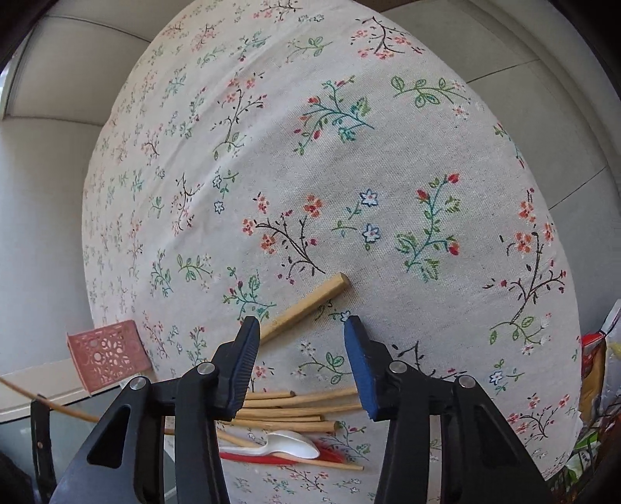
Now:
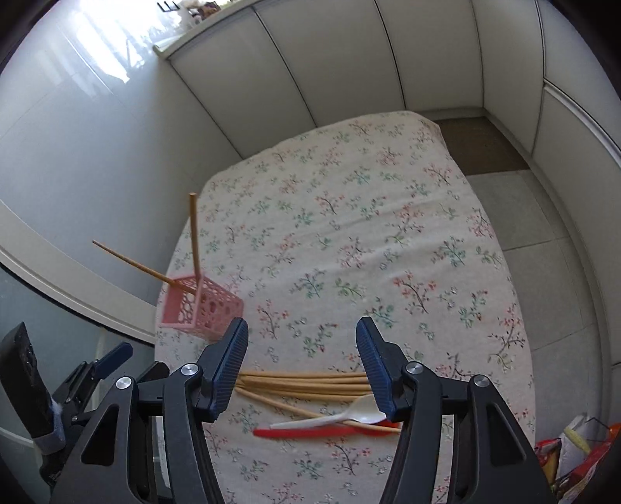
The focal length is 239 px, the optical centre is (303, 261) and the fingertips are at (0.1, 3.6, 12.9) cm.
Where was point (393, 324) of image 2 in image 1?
[269, 311]
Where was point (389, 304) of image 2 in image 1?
[251, 275]
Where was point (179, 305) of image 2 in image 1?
[88, 361]
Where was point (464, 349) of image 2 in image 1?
[430, 331]
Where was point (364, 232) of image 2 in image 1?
[188, 159]
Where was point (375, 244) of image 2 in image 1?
[203, 170]
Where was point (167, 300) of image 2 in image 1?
[77, 363]
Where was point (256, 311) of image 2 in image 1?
[144, 329]
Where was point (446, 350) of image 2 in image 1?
[390, 341]
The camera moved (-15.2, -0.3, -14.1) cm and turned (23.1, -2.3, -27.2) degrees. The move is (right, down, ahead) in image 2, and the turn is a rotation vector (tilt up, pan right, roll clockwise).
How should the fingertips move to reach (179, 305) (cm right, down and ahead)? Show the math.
Match in image 1: (88, 361)
Lens distortion: too large to triangulate
Depth by eye ≈ 31.8 cm
Right of the camera ≈ -18.6 cm
Down from the camera ≈ 6.5 cm
Offset = (right, down, depth) - fingertips = (-18.6, 6.5, 31.8) - (0.1, 3.6, 12.9) = (-18.7, 2.9, 18.9) cm
Is that point where the fingertips would close? no
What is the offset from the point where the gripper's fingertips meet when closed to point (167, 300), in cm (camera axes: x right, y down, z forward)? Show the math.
Match in image 1: (77, 363)
Lens distortion: too large to triangulate
Depth by eye ≈ 30.0 cm
Right of the camera ≈ -19.6 cm
Down from the camera ≈ 5.6 cm
Offset = (right, down, depth) - fingertips = (-19.6, 5.6, 30.0) - (0.1, 3.6, 12.9) = (-19.7, 2.0, 17.1) cm
Is that point where the fingertips would close? no
